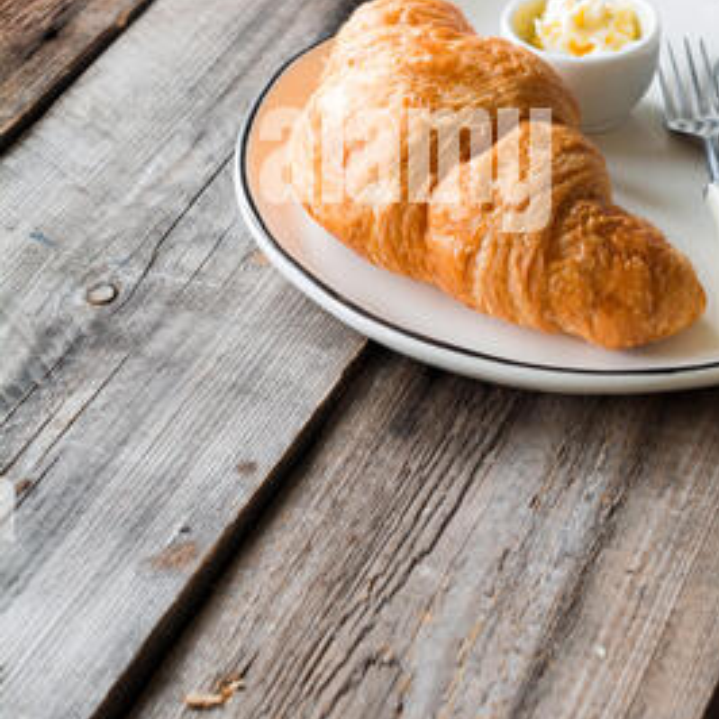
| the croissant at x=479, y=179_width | 7 cm |
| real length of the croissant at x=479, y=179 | 13 cm |
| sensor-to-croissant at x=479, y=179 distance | 74 cm |
